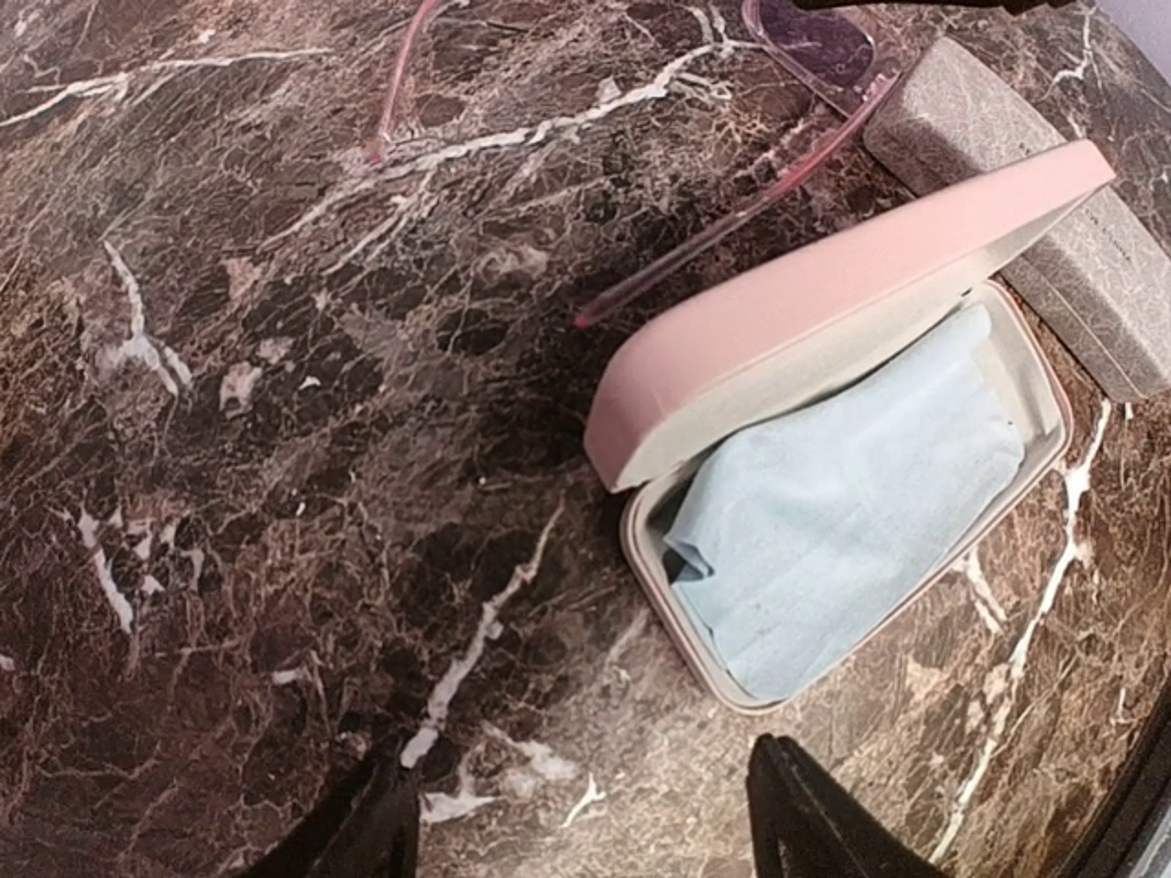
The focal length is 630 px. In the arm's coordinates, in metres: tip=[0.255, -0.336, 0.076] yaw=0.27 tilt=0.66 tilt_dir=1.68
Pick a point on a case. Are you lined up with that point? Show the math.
Case: at (787, 333)
Where the gripper would land, going straight down: (552, 704)
Gap right in the picture ≈ 0.030 m
Gap up in the picture ≈ 0.067 m
Picture right, in the arm's axes = (cos(yaw), sin(yaw)) = (cos(0.27), sin(0.27)) = (0.964, 0.267)
Picture up, in the arm's axes = (-sin(yaw), cos(yaw)) = (-0.267, 0.964)
Move = gap right · picture right + gap up · picture up = 0.030 · (0.964, 0.267) + 0.067 · (-0.267, 0.964) = (0.011, 0.073) m
Goal = tip + move = (0.255, -0.336) + (0.011, 0.073) = (0.266, -0.263) m
Distance to move = √(0.011² + 0.073²) = 0.074 m
Lined up (within 0.02 m)? 0.074 ≥ 0.02, so no
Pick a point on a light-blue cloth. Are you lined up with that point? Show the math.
Light-blue cloth: at (815, 520)
Where the gripper would land, going straight down: (552, 704)
Gap right in the picture ≈ 0.073 m
Gap up in the picture ≈ 0.047 m
Picture right, in the arm's axes = (cos(yaw), sin(yaw)) = (cos(0.27), sin(0.27)) = (0.964, 0.267)
Picture up, in the arm's axes = (-sin(yaw), cos(yaw)) = (-0.267, 0.964)
Move = gap right · picture right + gap up · picture up = 0.073 · (0.964, 0.267) + 0.047 · (-0.267, 0.964) = (0.058, 0.065) m
Goal = tip + move = (0.255, -0.336) + (0.058, 0.065) = (0.313, -0.271) m
Distance to move = √(0.058² + 0.065²) = 0.087 m
Lined up (within 0.02 m)? 0.087 ≥ 0.02, so no
